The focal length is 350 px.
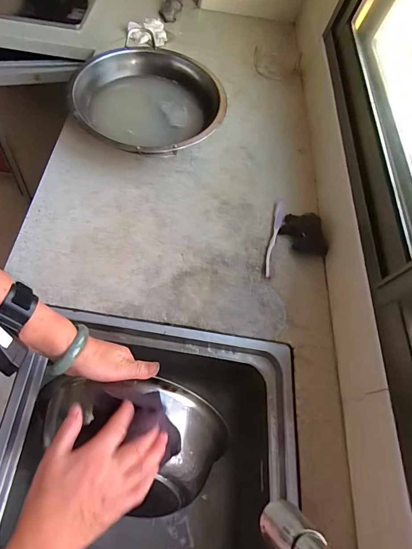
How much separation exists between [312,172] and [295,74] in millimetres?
386

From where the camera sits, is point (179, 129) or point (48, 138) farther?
point (48, 138)

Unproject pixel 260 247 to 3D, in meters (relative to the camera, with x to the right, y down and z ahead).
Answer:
(0.101, -0.059, 0.707)

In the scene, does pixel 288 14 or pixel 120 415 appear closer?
pixel 120 415

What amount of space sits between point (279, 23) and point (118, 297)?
1061 mm

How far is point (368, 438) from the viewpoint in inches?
22.33

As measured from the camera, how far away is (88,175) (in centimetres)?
69.7

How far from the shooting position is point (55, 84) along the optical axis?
94.3 cm

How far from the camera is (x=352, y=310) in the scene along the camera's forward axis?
0.673 metres

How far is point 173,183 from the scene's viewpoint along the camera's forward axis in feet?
2.402

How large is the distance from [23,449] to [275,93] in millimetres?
979

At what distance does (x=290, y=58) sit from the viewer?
965 mm

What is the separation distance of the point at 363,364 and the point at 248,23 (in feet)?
3.478

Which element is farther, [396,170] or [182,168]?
[182,168]

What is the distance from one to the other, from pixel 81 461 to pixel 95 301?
0.280m

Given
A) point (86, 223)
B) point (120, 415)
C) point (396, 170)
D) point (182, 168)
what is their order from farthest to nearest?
point (182, 168) > point (86, 223) > point (396, 170) > point (120, 415)

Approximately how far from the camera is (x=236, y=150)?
0.817 metres

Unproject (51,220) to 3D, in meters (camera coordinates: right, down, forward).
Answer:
(-0.304, -0.108, 0.635)

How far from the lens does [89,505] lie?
0.348 m

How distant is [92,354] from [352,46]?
834 millimetres

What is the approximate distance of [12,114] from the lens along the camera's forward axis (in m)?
1.041

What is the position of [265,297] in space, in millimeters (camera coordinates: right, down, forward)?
(101, 35, 660)

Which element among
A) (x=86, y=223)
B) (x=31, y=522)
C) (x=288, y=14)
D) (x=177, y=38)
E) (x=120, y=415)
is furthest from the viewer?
(x=288, y=14)
